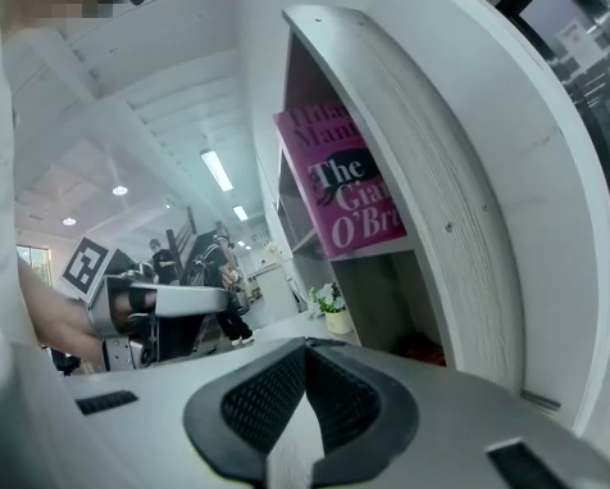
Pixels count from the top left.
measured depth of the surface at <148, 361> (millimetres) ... 163
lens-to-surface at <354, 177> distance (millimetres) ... 274
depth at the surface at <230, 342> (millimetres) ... 2248
